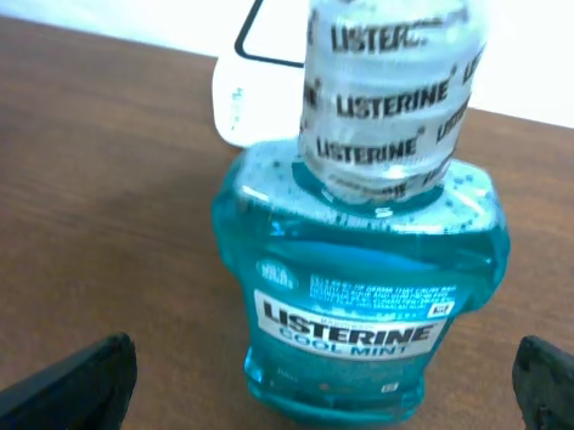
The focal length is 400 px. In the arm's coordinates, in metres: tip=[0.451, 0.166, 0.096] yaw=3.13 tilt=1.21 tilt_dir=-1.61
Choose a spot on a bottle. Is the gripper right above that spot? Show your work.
Bottle: pixel (370, 272)
Where the gripper would land: below the picture
Error right in the picture ≈ 0.011 m
Error up in the picture ≈ 0.012 m
Picture right, in the arm's axes = (cos(yaw), sin(yaw)) = (cos(3.13), sin(3.13)) = (-1.000, 0.012)
Picture up, in the arm's axes = (-sin(yaw), cos(yaw)) = (-0.012, -1.000)
Move = error right × picture right + error up × picture up = 0.011 × (-1.000, 0.012) + 0.012 × (-0.012, -1.000) = (-0.011, -0.012) m
Goal = tip + move = (0.451, 0.166) + (-0.011, -0.012) = (0.440, 0.154) m
Length of the move = √((-0.011)² + (-0.012)²) = 0.016 m
Lined up (within 0.02 m)? 0.016 < 0.02, so yes
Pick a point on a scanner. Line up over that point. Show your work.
Scanner: pixel (236, 96)
Where the gripper would land: below the picture
Error right in the picture ≈ -0.061 m
Error up in the picture ≈ 0.216 m
Picture right, in the arm's axes = (cos(yaw), sin(yaw)) = (cos(3.13), sin(3.13)) = (-1.000, 0.012)
Picture up, in the arm's axes = (-sin(yaw), cos(yaw)) = (-0.012, -1.000)
Move = error right × picture right + error up × picture up = -0.061 × (-1.000, 0.012) + 0.216 × (-0.012, -1.000) = (0.058, -0.217) m
Goal = tip + move = (0.451, 0.166) + (0.058, -0.217) = (0.509, -0.051) m
Length of the move = √(0.058² + (-0.217)²) = 0.225 m
Lined up to begin with (within 0.02 m)? 0.225 ≥ 0.02, so no
